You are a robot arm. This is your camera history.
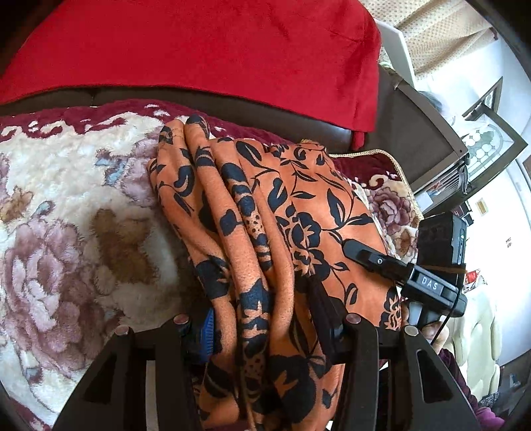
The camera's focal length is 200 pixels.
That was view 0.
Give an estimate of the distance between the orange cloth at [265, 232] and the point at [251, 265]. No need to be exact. approximately 2 cm
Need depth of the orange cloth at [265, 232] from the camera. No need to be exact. approximately 11 cm
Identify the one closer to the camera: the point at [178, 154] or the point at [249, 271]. the point at [249, 271]
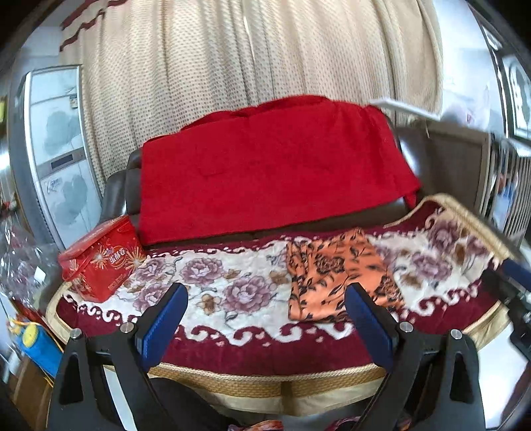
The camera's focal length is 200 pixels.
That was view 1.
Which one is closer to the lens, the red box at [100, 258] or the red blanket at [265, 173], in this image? the red box
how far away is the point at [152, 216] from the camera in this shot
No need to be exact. approximately 75 cm
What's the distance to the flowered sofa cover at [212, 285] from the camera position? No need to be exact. approximately 49 cm
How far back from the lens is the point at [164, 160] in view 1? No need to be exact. approximately 77 cm
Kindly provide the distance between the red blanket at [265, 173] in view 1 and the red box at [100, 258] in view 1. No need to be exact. approximately 63 cm
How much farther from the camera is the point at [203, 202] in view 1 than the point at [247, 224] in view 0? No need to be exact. 62 cm
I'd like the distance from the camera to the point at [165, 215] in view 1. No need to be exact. approximately 74 cm
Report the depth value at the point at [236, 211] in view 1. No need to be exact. approximately 71 cm
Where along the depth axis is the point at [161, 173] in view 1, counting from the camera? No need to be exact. approximately 77 cm
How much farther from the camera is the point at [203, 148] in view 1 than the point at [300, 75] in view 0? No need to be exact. 45 cm
